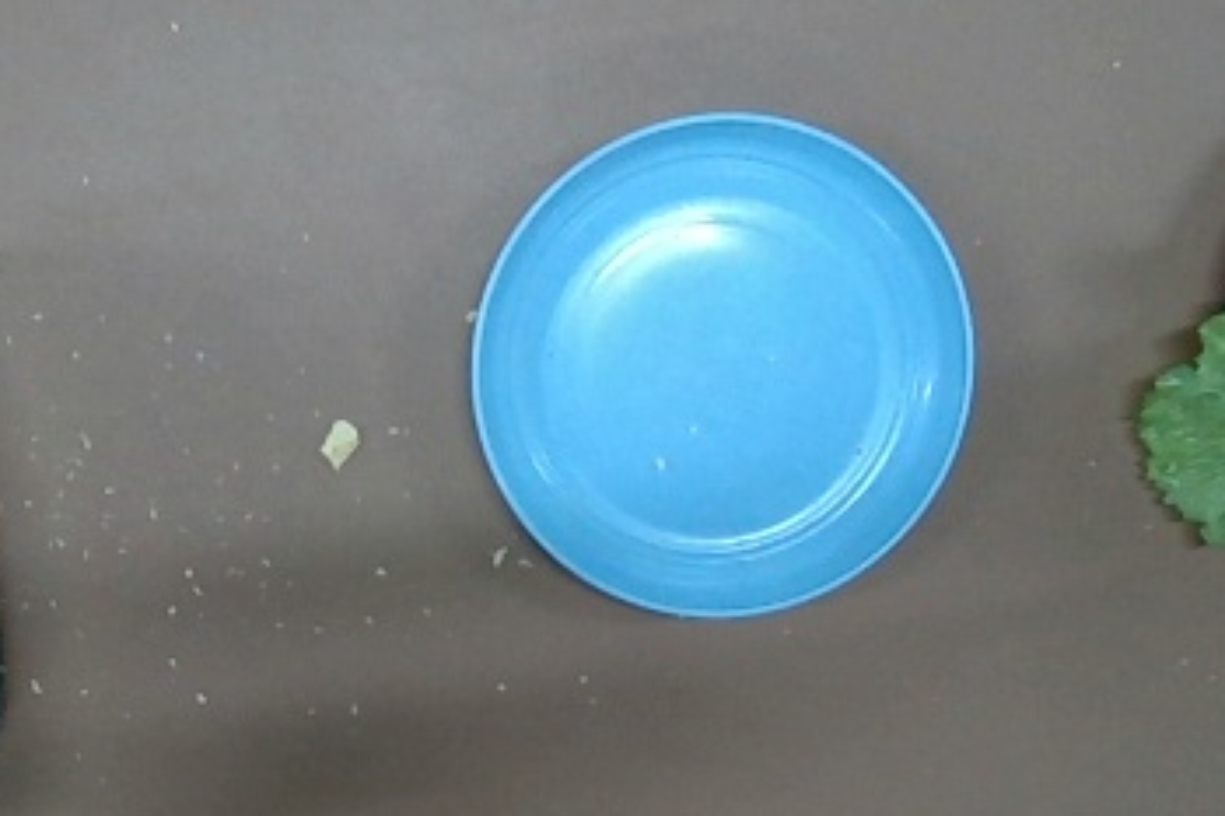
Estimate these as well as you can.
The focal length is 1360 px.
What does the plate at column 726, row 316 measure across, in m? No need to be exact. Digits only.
0.20

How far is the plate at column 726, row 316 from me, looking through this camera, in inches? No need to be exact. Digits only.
21

